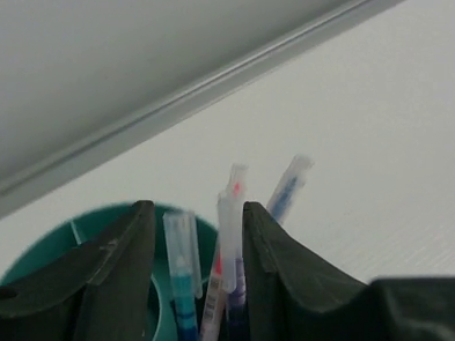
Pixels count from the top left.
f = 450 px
Q: What's the left-right separation from the fingertips to the organiser at 78,231 (centimeters)?
A: Left 7.2 centimetres
Q: what's the side-to-side gap from the fingers to the blue pen at 182,272
I need it in centimeters.
A: Left 0.9 centimetres
Q: What's the approach distance from the fingertips to the organiser at 78,231 (centimeters)?
A: 5.1 centimetres
